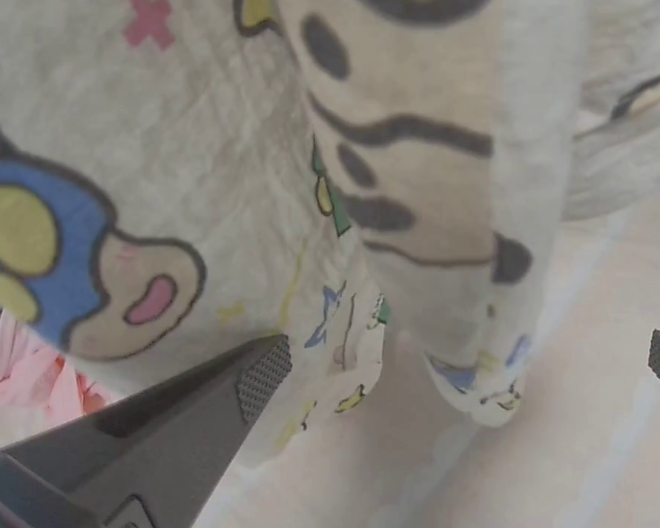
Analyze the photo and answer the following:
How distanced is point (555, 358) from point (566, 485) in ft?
0.24

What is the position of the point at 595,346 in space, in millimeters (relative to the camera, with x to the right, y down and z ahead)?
(151, 59, 198)

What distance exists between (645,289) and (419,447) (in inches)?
6.75

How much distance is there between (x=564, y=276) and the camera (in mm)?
222

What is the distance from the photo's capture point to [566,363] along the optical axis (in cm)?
20.2

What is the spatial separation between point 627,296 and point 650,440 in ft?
0.30

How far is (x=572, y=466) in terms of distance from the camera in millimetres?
180

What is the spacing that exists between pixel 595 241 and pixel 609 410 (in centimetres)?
11.3

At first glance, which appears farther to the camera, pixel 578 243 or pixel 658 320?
pixel 578 243

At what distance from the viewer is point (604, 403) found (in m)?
0.18

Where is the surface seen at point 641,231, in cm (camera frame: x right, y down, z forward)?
(21.3, -1.1, 21.1)

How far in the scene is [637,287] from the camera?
199 millimetres

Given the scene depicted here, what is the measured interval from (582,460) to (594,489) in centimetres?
1.8

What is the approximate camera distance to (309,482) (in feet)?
0.75

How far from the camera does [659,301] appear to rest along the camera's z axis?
0.19 m

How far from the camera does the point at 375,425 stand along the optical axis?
0.752ft

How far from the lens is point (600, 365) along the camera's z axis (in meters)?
0.19

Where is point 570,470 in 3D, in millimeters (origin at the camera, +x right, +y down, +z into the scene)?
(118, 122, 179)
